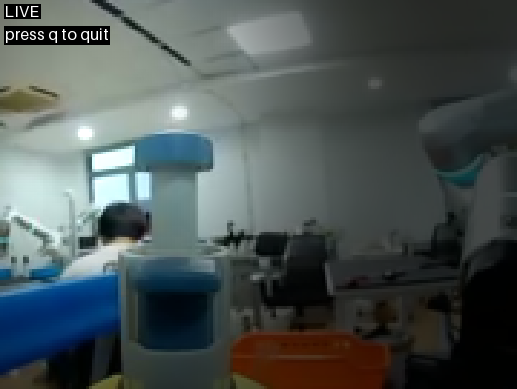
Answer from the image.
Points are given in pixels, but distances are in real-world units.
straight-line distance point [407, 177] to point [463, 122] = 4.90 m
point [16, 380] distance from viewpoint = 2.59 m
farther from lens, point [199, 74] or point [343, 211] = point [343, 211]
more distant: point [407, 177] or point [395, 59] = point [407, 177]
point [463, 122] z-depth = 0.65 m
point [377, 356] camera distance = 0.76 m
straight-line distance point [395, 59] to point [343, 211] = 2.13 m
